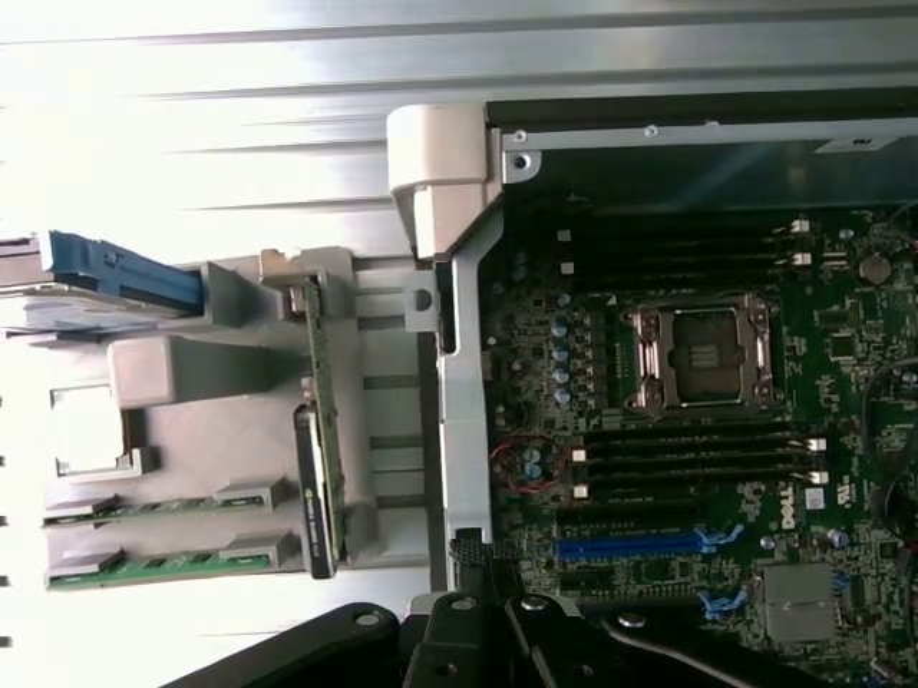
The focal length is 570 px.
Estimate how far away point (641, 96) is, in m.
0.211
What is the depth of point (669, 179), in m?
0.289
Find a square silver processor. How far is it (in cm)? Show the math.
Position in the image: (703, 347)
Endpoints: (638, 359), (769, 350)
Span in pixels = √((769 − 638)² + (359 − 350)²) = 131 px
True span ≈ 8.3 cm
Depth = focal length × true span ÷ span in pixels = 570 × 8.3 ÷ 131 = 36.1 cm
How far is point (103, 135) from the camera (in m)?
0.381
